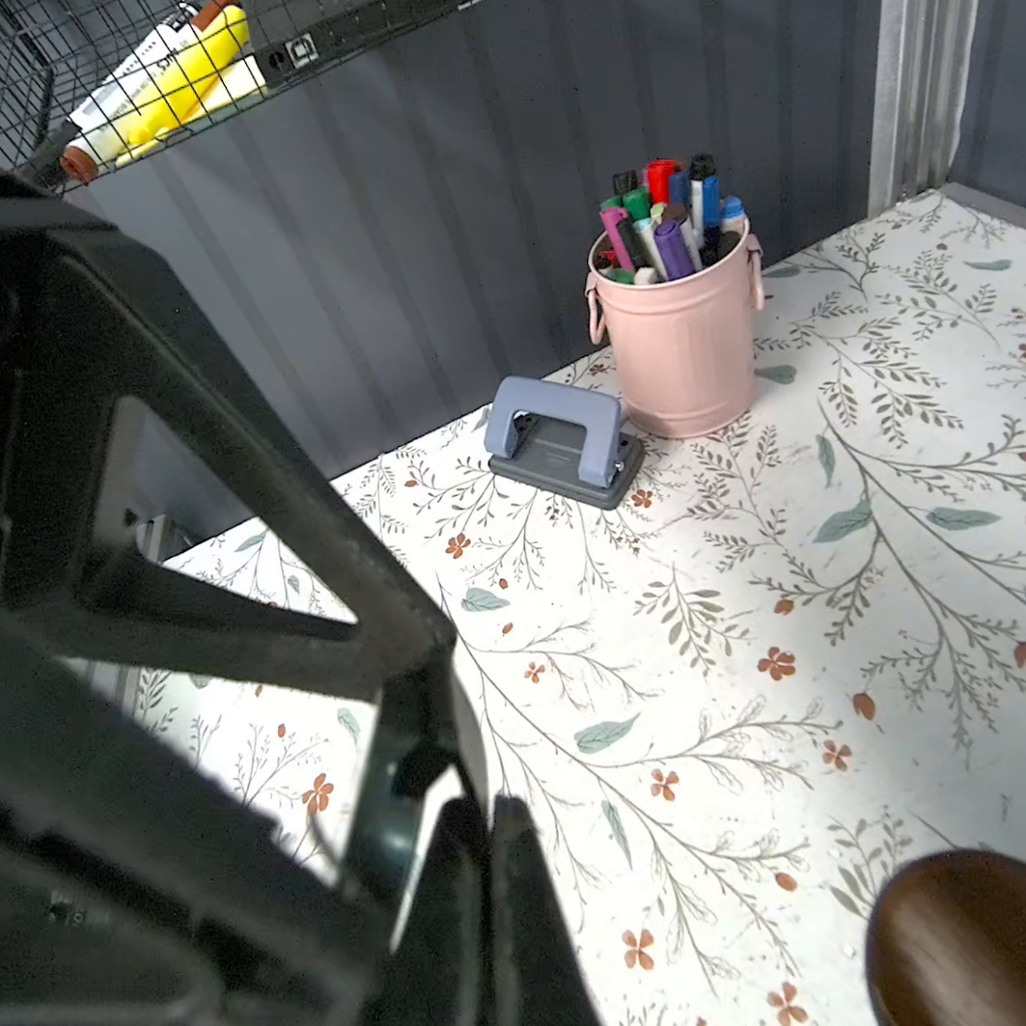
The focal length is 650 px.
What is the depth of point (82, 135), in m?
0.295
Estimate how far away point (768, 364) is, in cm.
46.3
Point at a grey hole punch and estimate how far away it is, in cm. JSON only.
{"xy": [561, 446], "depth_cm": 45.4}
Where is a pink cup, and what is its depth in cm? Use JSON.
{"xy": [677, 325], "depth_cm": 38.4}
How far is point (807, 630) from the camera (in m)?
0.327
